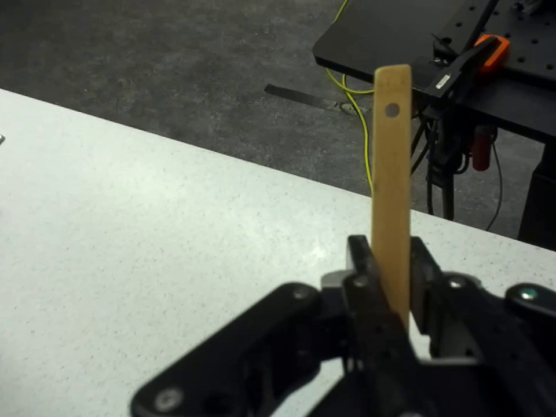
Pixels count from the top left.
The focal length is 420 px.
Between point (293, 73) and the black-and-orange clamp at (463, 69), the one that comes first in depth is the black-and-orange clamp at (463, 69).
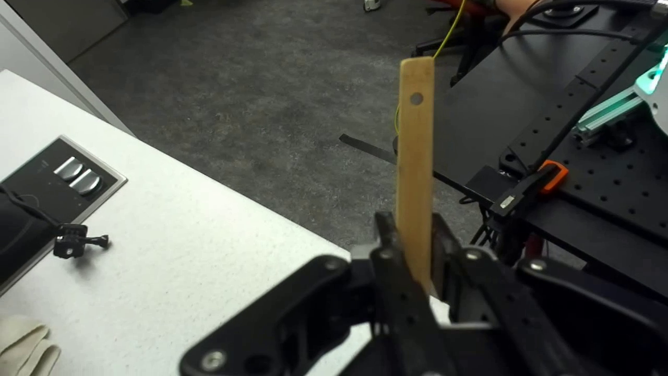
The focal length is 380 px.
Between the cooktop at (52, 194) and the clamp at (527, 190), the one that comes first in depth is the clamp.
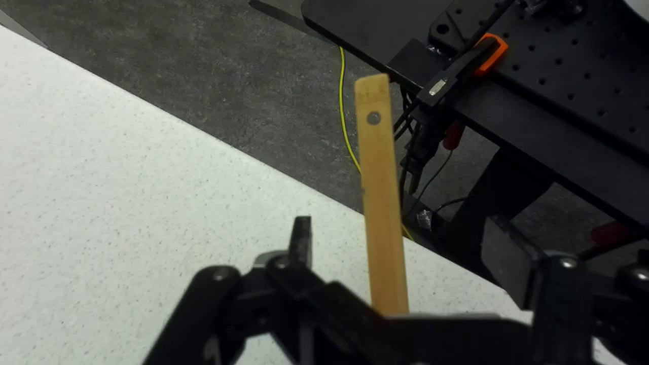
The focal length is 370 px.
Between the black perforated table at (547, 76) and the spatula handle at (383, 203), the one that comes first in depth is the spatula handle.
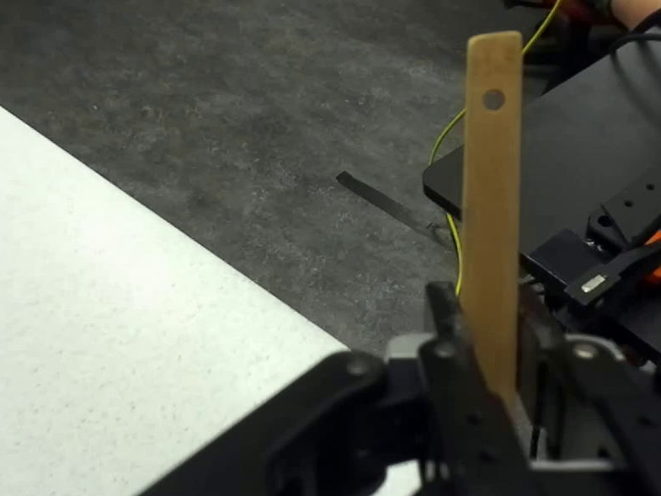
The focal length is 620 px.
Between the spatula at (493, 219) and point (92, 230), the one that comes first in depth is the spatula at (493, 219).
